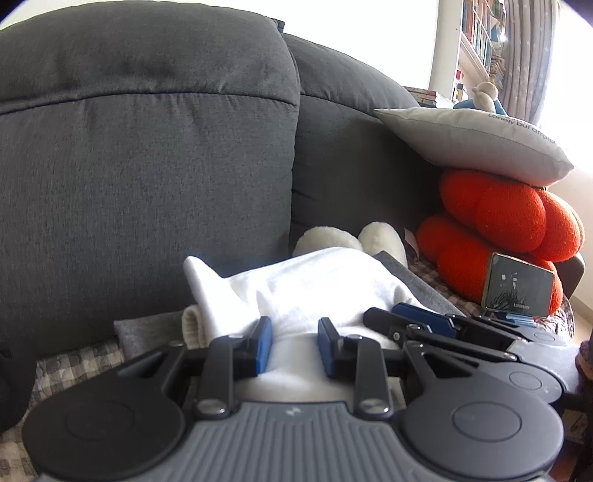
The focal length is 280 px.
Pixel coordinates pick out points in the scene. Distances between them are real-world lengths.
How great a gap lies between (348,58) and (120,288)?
2.034 ft

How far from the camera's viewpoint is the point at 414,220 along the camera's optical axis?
547mm

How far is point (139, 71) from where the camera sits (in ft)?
0.788

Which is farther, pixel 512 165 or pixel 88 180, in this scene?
pixel 512 165

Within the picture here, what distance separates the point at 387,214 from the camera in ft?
1.688

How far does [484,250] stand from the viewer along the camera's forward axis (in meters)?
0.400

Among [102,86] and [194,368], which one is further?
[102,86]

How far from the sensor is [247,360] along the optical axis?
0.300 ft

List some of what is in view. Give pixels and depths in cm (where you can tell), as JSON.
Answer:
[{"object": "grey pillow", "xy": [474, 145], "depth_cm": 36.7}, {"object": "white garment", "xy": [308, 289], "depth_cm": 17.3}, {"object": "red knot cushion", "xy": [512, 223], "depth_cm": 34.7}, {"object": "stand", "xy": [519, 286], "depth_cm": 30.8}, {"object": "grey garment", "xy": [419, 282]}]

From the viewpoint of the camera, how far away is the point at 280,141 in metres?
0.360

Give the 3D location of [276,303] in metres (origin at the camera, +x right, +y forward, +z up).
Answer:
(-0.009, 0.155, -0.023)

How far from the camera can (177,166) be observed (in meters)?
0.275

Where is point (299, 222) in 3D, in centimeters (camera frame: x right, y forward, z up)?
(1.2, 44.3, 6.2)

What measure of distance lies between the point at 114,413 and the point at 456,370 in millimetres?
99

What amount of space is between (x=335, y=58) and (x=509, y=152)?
0.379 meters

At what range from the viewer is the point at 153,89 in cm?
25.5

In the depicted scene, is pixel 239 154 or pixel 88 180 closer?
pixel 88 180

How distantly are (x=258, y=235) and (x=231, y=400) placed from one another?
292mm
